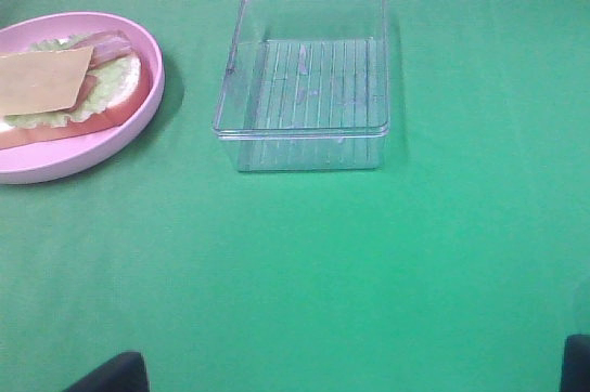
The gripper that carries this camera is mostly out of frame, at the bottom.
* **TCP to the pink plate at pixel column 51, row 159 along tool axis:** 347 mm.
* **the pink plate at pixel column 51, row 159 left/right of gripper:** Left.
